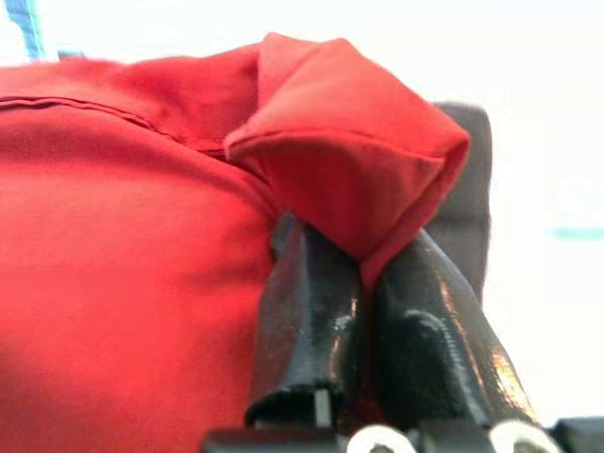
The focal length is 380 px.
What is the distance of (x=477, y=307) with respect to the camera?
0.193 ft

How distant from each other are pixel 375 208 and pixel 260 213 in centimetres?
4.5

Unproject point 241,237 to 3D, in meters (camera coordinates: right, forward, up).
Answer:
(-0.015, 0.091, -0.004)

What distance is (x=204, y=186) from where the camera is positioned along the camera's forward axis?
0.328 feet

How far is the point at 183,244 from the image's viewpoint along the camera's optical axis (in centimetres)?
8.9

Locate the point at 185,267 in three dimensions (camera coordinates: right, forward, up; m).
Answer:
(-0.026, 0.085, -0.010)

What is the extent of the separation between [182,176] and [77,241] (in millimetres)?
29

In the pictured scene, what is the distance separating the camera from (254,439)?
0.056 metres

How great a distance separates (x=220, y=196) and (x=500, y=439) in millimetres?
77

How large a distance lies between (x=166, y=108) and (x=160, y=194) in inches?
0.96

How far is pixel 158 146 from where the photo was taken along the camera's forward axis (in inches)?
4.02

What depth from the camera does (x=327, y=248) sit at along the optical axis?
6.1 centimetres

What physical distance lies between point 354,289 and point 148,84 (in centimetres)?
8.4

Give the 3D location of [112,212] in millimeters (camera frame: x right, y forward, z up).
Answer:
(-48, 96, 2)

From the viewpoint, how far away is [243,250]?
9.0 cm

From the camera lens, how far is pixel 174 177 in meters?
0.101

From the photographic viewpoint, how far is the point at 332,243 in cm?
6.2
